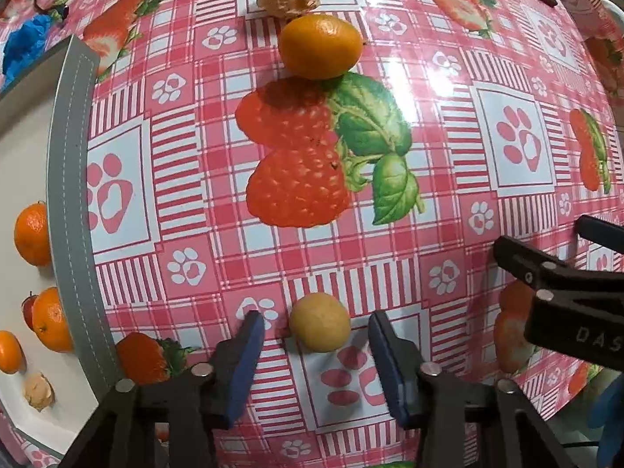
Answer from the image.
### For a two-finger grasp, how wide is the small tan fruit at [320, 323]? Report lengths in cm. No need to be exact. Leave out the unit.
3

